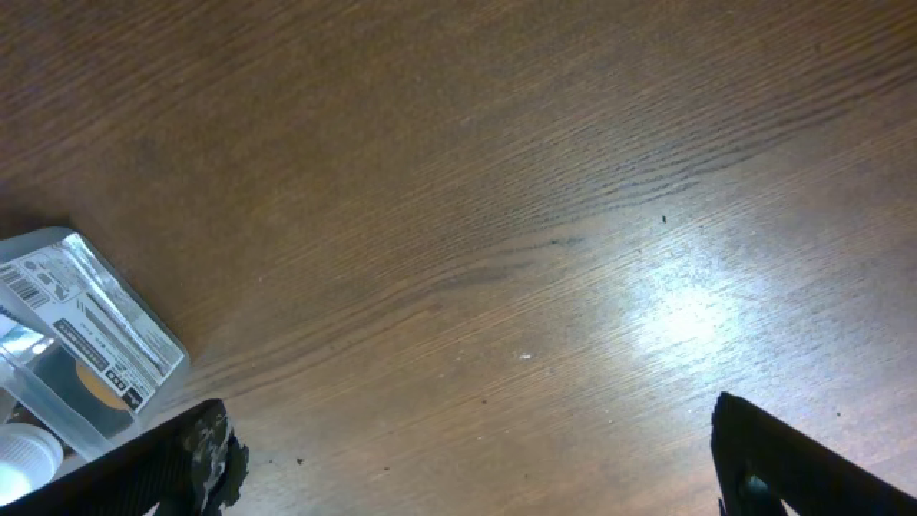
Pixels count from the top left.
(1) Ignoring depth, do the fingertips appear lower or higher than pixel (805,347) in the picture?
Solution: lower
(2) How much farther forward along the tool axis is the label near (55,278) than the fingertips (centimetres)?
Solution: about 12.9cm
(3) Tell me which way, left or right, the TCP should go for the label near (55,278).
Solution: left
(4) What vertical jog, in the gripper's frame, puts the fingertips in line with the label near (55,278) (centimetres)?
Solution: 3.3cm down
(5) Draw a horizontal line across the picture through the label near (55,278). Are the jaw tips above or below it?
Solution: below
